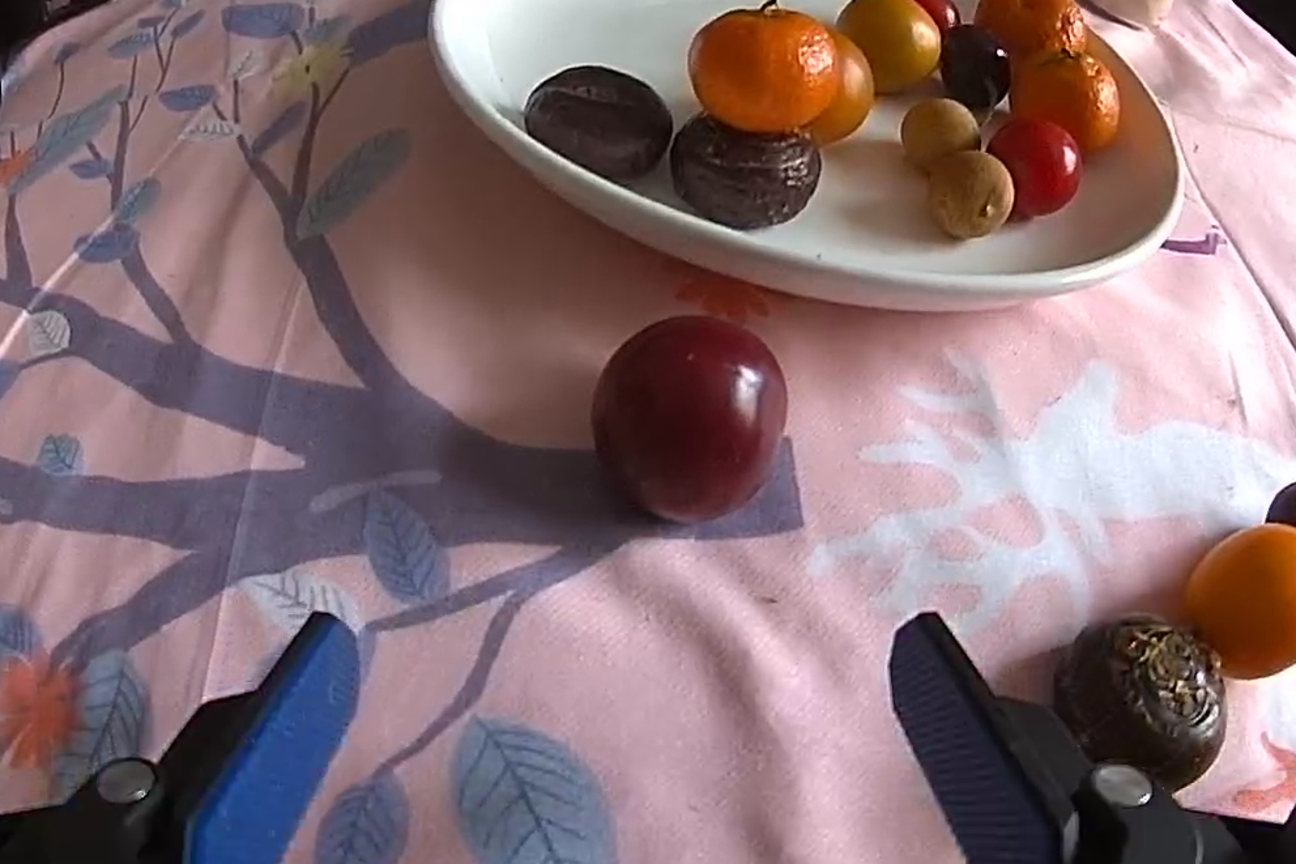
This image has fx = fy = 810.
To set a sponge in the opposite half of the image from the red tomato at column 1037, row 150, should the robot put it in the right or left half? left
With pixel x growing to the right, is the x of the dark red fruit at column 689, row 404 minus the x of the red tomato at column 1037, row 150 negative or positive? negative
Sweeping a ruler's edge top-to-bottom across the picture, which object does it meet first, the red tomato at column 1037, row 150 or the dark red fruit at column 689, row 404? the red tomato
